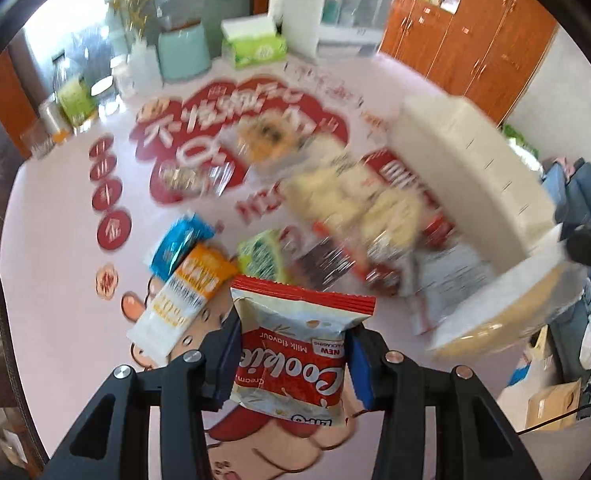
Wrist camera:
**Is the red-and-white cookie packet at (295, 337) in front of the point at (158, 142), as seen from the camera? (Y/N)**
Y.

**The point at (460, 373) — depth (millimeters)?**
60 millimeters.

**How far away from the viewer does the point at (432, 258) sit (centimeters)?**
21.9 centimeters.

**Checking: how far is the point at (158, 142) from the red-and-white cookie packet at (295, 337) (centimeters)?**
35.0 centimeters.

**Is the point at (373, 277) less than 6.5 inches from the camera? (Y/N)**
N.

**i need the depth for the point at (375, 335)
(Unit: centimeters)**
9.2 centimeters.

